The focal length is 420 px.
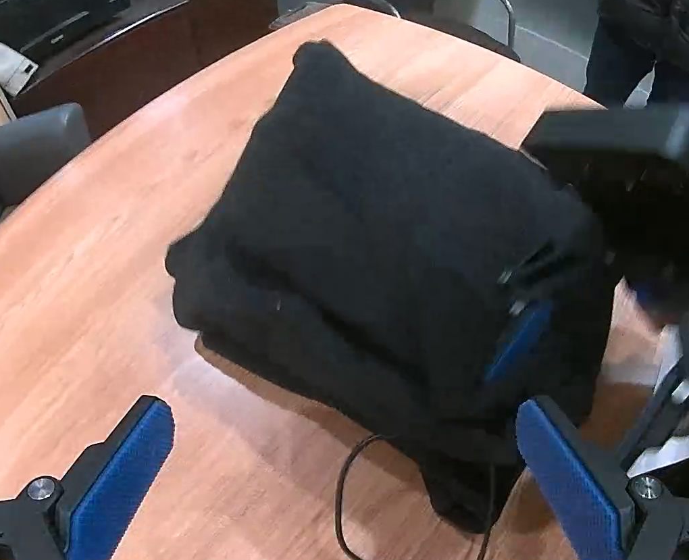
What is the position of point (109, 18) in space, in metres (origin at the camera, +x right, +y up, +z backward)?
(-0.879, 0.975, -1.147)

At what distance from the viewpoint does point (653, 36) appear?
0.672 meters

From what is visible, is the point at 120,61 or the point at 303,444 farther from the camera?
the point at 120,61

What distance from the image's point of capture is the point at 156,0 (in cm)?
122.1

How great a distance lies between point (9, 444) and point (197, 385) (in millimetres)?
212

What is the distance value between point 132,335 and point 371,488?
0.243m

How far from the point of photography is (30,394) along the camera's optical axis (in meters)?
0.304

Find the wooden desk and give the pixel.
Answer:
[48,348]

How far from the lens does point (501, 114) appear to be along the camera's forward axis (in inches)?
19.52

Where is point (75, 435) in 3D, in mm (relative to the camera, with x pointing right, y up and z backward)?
(-232, -133, -287)

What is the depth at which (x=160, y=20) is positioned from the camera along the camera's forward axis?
1.211m

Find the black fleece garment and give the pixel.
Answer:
(386,254)

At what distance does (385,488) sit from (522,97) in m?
0.533

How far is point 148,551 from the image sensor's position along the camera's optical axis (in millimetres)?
242

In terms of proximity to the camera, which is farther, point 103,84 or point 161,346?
point 103,84

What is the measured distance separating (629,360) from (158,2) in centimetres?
172.8

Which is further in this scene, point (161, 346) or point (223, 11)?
point (223, 11)

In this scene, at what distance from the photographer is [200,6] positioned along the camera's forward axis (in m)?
1.378

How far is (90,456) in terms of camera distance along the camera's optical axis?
7.7cm
